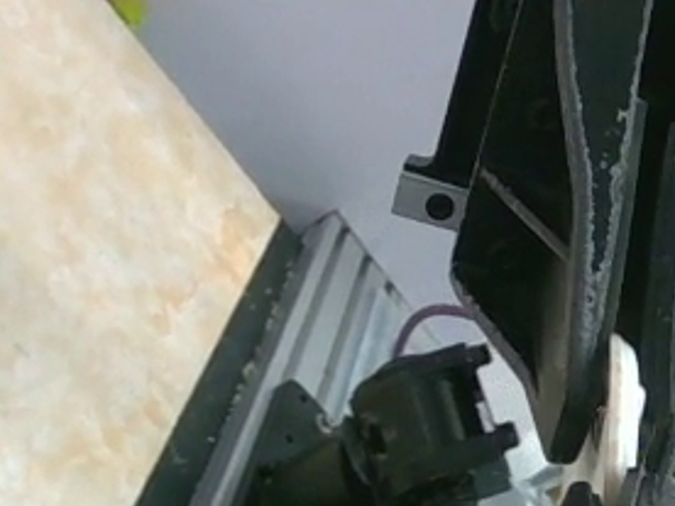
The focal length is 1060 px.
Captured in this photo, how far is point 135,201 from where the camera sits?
2.190ft

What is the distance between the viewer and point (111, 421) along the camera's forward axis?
1.831 ft

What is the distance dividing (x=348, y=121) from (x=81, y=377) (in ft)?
1.160

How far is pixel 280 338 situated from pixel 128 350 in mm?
145

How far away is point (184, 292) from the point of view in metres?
0.661

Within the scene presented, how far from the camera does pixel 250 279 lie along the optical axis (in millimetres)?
746

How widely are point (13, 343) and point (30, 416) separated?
0.121 ft

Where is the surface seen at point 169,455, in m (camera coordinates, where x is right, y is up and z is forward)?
(-0.083, -0.106, 0.580)

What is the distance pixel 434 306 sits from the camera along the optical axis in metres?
0.851

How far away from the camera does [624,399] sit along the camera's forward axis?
14.7cm

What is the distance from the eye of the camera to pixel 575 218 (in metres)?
0.166

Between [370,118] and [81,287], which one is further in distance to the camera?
[370,118]

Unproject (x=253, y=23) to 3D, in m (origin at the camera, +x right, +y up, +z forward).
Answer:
(-0.054, 0.163, 0.821)

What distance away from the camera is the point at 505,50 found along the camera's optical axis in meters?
0.219

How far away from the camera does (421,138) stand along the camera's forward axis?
83.8 cm

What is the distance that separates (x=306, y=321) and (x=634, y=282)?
23.48 inches

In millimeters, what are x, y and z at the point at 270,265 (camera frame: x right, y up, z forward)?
(-43, -10, 781)

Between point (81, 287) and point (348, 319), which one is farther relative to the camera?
point (348, 319)

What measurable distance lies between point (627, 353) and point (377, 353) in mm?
672

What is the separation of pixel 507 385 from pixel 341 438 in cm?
9.6
